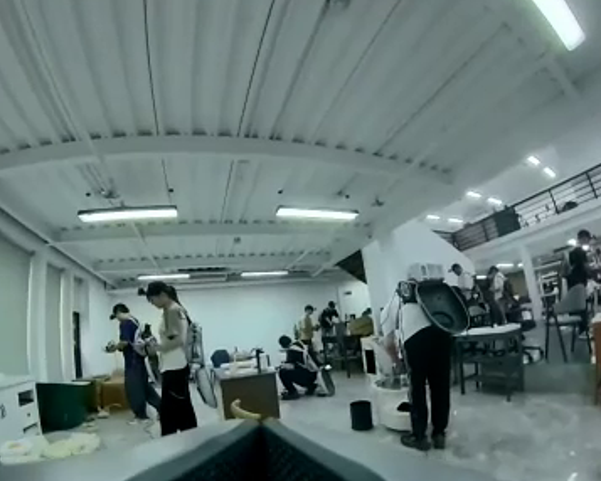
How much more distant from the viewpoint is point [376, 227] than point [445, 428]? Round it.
approx. 11 feet
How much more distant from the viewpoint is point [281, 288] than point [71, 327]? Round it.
approx. 7 feet
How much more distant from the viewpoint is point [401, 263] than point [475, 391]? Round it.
approx. 7 feet
